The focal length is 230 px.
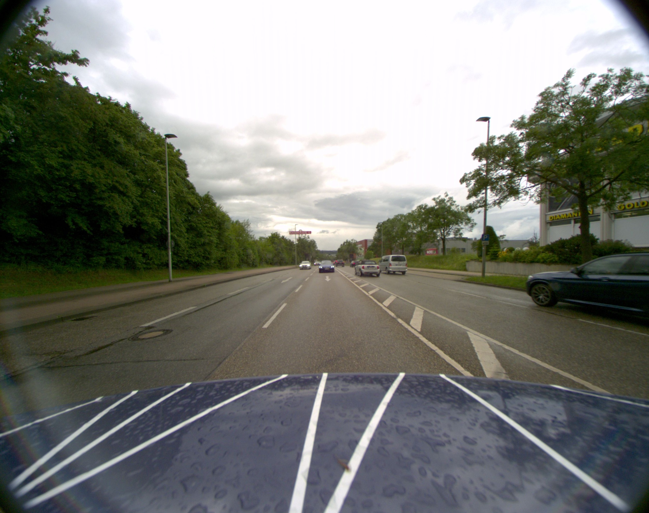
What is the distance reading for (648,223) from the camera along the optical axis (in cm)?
1585

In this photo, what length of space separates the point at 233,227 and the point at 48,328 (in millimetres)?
35056

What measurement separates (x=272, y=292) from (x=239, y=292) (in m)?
1.88

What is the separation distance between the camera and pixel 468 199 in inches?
439

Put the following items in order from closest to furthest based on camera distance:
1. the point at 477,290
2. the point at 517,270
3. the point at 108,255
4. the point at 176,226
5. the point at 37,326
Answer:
the point at 37,326 < the point at 477,290 < the point at 108,255 < the point at 517,270 < the point at 176,226

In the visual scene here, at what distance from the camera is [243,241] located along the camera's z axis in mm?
41511

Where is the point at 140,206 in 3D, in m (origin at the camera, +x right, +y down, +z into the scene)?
(-13.74, -3.89, 16.92)

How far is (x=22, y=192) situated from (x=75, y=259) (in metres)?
4.58

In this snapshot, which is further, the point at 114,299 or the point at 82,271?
the point at 82,271

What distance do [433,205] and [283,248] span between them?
4530cm

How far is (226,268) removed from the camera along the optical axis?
3432 centimetres

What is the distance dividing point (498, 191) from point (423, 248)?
120ft

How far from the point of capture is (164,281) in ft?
56.1

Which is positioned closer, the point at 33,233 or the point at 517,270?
the point at 33,233

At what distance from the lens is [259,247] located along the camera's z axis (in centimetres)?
5131

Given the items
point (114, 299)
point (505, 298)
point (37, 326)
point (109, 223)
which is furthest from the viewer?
point (109, 223)

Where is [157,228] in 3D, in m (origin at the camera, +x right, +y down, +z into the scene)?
(-13.07, -2.39, 17.67)

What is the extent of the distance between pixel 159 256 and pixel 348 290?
18344mm

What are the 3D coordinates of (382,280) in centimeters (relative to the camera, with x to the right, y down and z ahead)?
(422, 156, 1689)

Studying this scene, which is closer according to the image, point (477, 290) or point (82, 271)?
point (477, 290)

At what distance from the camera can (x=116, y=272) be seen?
56.8ft

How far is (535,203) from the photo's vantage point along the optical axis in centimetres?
1239

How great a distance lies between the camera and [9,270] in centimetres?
1186
